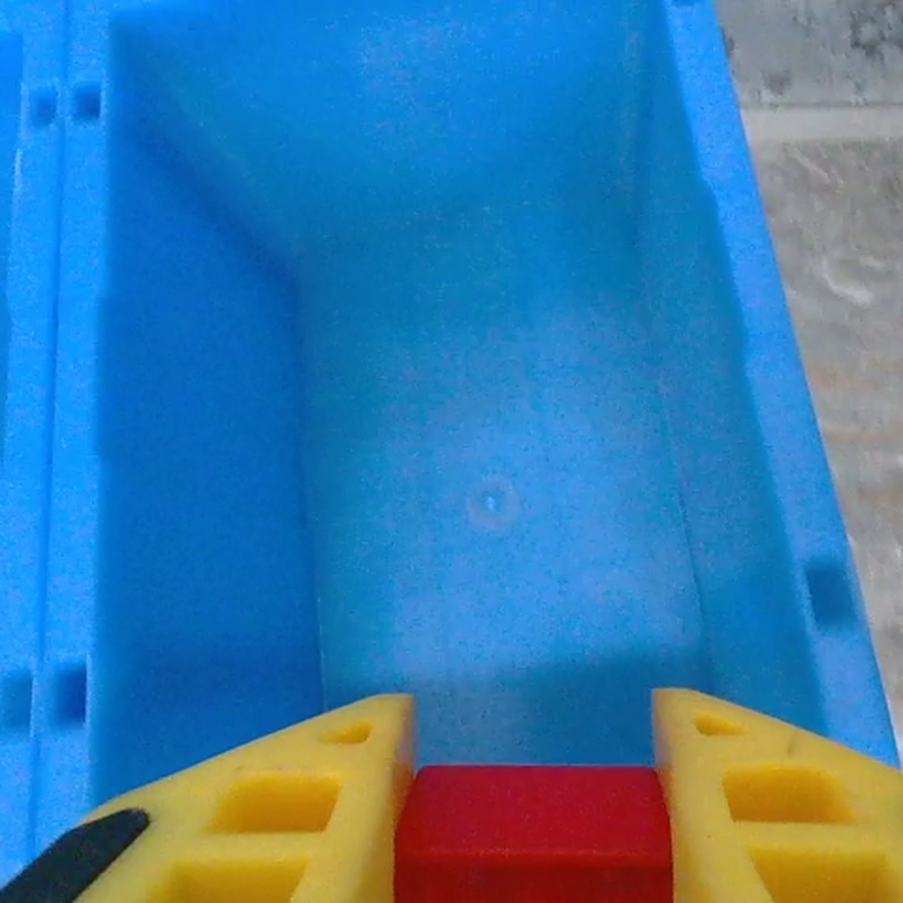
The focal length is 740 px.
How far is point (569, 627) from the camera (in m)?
0.236
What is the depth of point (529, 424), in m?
0.254
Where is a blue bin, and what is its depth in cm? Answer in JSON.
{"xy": [433, 409], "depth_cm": 25.9}
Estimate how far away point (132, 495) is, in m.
0.159
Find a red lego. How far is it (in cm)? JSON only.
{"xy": [488, 832], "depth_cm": 7.2}
